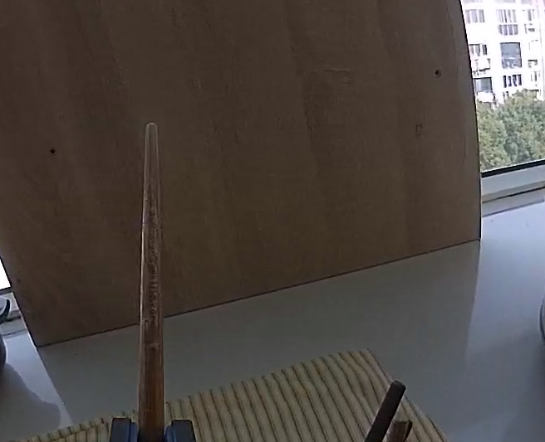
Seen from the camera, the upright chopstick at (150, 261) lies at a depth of 0.149 meters.
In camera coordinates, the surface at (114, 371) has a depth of 0.458 meters.
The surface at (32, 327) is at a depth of 0.499 meters.
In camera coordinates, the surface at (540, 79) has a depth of 0.708 meters.
